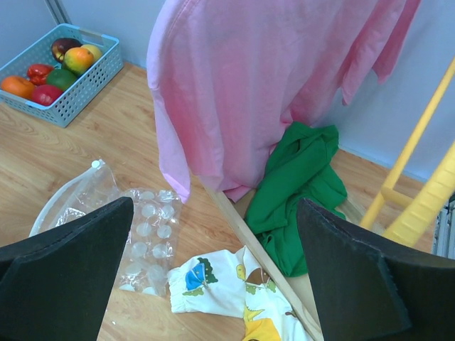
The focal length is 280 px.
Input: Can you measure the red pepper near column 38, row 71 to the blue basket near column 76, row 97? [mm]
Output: 155
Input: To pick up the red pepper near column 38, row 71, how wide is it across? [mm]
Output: 53
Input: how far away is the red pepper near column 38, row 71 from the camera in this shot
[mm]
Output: 743
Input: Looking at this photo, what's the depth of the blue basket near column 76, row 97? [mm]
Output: 703
